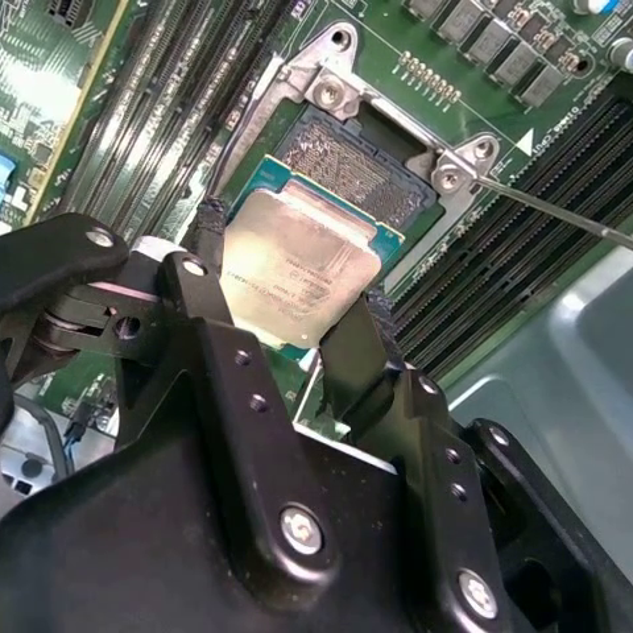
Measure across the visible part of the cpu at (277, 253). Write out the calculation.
True size ≈ 4.2 cm
Endpoints: (227, 223), (352, 299)
Size in the image = √((352 - 227)² + (299 - 223)²) = 146 px
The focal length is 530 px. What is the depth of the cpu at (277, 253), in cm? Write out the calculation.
Distance = focal length · true size / size in the image = 530 · 4.2 / 146 = 15.2 cm
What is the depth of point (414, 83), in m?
0.151
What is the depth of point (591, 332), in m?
0.176
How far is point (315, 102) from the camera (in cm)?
15.0
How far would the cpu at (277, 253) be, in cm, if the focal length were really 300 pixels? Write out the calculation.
Distance = focal length · true size / size in the image = 300 · 4.2 / 146 = 8.6 cm
